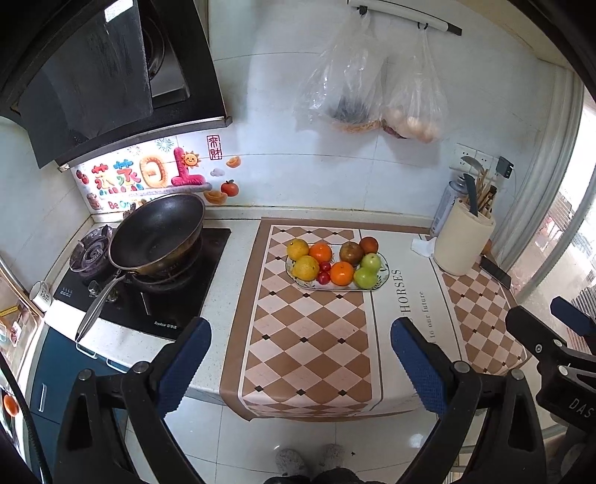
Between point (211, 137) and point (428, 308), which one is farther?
point (211, 137)

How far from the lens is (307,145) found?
1.961ft

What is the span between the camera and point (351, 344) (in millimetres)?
469

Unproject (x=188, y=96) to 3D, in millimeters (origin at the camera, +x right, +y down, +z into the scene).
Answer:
(-266, -372, 403)

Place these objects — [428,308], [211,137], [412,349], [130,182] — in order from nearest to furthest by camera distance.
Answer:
[412,349]
[428,308]
[211,137]
[130,182]

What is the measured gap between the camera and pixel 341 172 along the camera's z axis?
65.4 cm

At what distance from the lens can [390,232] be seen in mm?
742

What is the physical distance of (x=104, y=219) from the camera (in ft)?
2.566

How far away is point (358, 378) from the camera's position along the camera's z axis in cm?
41.4

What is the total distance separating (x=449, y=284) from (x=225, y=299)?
2.113ft

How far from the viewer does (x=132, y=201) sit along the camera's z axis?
73.8cm

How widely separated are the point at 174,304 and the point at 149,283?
90mm

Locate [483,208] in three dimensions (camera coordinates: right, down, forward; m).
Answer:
(0.564, -0.137, 0.524)

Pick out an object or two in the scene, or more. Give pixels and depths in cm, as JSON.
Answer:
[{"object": "plate", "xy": [386, 274], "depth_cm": 58.2}, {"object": "wok", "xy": [157, 232], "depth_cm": 61.7}]

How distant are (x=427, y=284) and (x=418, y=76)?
55.8 cm

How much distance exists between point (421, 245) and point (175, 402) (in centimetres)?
77.1

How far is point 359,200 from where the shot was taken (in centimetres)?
72.5

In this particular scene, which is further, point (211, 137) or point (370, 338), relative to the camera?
point (211, 137)
